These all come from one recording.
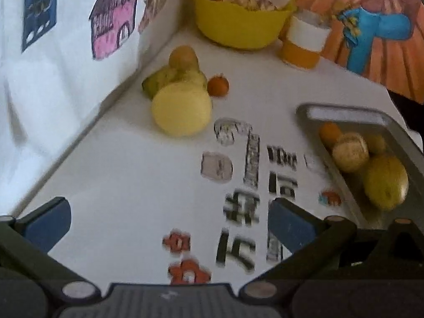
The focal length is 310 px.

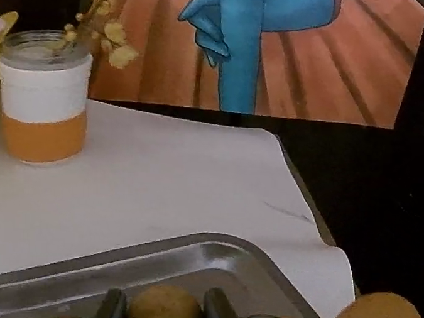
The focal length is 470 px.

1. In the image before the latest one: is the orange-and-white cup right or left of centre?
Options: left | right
right
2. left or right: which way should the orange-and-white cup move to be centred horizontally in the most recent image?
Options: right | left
right
